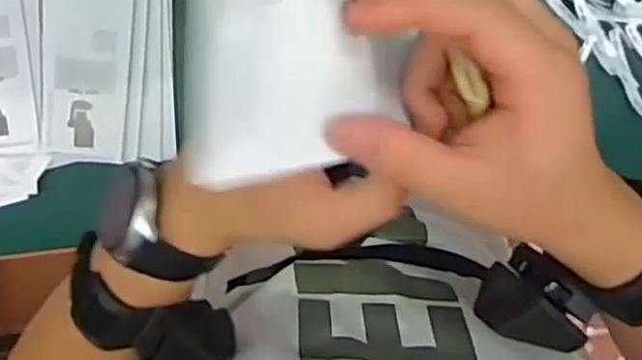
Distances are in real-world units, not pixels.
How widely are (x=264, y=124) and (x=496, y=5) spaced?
0.092 meters

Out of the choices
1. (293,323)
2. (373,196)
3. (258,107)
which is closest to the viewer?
(258,107)

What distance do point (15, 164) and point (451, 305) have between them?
17.07 inches

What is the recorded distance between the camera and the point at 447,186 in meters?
0.272

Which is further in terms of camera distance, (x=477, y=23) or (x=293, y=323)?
(x=293, y=323)

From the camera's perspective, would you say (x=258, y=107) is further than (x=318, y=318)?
No

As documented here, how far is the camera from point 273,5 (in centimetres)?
22.9

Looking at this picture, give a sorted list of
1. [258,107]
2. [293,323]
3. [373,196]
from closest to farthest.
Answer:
[258,107] → [373,196] → [293,323]

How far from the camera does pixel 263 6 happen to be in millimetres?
226

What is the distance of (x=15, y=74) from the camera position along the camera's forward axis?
0.614 meters

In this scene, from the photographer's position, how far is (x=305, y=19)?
0.244 meters

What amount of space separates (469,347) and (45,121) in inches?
17.51

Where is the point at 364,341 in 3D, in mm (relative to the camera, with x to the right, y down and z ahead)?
(23, 88, 389)

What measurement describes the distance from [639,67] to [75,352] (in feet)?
1.826

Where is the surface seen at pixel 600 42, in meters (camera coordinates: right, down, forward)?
(0.257, -0.128, 0.663)

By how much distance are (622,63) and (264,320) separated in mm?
449

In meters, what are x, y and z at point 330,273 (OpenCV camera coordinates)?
(0.006, 0.057, 0.433)

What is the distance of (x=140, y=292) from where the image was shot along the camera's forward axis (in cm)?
35.9

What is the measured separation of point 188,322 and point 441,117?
0.162 m

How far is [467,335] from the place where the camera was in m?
0.378

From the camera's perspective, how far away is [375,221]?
31.3 centimetres

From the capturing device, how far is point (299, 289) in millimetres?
427
